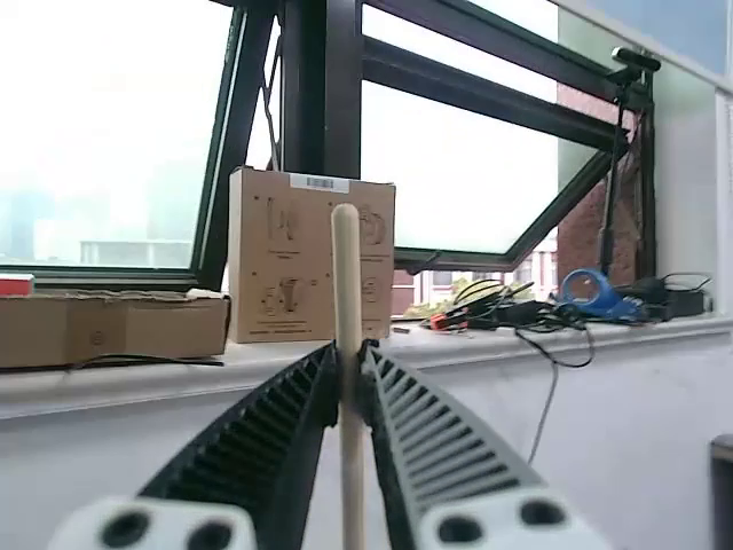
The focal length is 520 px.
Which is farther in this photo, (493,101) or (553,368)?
(493,101)

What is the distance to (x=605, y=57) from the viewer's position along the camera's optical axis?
1159 mm

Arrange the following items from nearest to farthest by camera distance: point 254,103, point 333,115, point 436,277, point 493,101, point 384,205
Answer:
1. point 384,205
2. point 333,115
3. point 254,103
4. point 493,101
5. point 436,277

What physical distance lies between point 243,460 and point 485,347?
1.903 ft

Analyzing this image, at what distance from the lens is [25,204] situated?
2.539 ft

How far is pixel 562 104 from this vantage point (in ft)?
3.837

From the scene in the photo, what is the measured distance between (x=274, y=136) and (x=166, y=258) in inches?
11.46

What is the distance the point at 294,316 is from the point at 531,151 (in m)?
0.950

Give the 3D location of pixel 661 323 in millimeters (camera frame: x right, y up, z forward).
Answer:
(493, -84, 868)

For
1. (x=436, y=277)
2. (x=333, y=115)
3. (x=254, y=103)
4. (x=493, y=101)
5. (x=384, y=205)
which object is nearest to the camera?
(x=384, y=205)

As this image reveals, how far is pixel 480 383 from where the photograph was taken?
0.671m

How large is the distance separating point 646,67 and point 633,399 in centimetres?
74.6

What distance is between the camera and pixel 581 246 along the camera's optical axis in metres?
1.331

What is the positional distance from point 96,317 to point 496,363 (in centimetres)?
48.2

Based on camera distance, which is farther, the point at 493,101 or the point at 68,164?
the point at 493,101

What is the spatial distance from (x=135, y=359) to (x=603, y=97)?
1.147 metres

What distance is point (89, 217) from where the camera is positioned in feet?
2.689

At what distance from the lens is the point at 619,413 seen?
0.839 m

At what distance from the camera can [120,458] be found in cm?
42.7

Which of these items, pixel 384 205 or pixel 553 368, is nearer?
pixel 384 205

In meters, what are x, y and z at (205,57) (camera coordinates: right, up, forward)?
(-0.267, 0.358, 0.863)

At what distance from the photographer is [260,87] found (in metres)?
0.844

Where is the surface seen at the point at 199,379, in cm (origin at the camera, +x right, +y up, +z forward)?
(-14.0, -8.9, 43.6)
